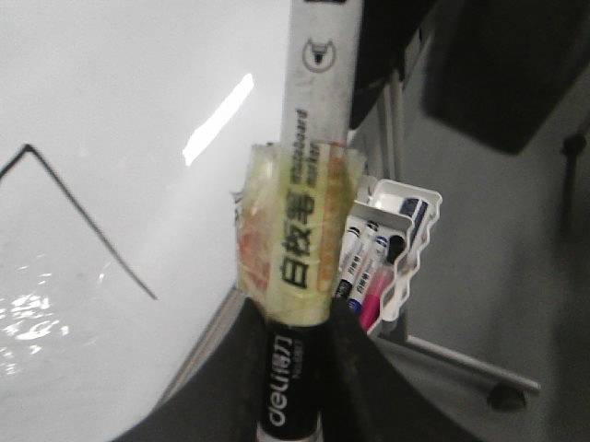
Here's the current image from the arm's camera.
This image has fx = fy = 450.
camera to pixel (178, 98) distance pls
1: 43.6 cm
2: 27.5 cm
2
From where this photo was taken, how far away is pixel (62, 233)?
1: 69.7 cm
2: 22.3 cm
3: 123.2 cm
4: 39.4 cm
2
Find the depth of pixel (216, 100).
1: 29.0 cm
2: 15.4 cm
1
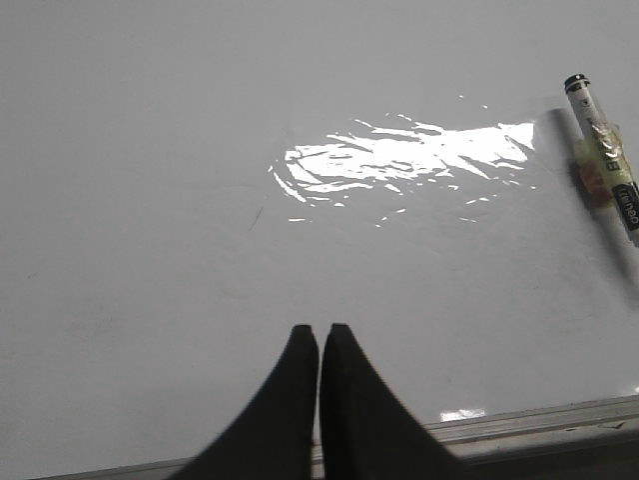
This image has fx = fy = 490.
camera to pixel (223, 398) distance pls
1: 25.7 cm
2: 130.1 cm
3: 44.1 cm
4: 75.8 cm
1
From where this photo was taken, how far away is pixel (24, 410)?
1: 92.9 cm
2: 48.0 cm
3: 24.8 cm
3
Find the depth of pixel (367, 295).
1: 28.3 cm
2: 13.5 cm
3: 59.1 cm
1
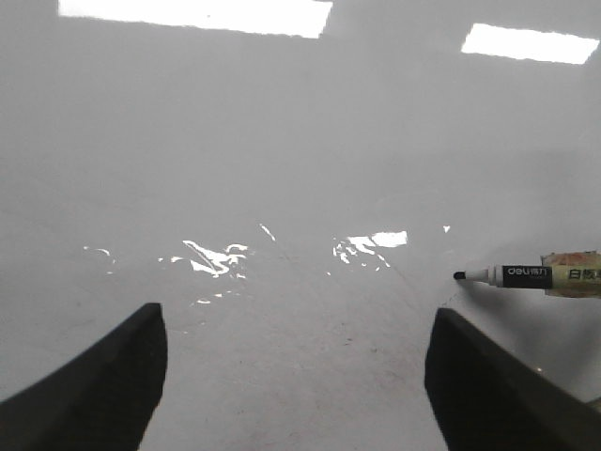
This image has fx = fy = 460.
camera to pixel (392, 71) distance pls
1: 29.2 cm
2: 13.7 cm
1
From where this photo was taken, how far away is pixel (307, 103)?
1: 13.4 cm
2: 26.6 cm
2
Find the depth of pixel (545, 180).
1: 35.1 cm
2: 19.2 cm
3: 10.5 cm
1
